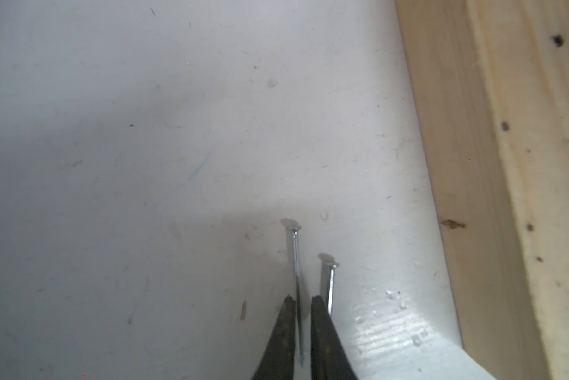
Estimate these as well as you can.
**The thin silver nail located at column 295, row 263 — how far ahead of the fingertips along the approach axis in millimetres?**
That'd be 15 mm.

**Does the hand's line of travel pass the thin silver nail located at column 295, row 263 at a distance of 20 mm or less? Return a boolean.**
true

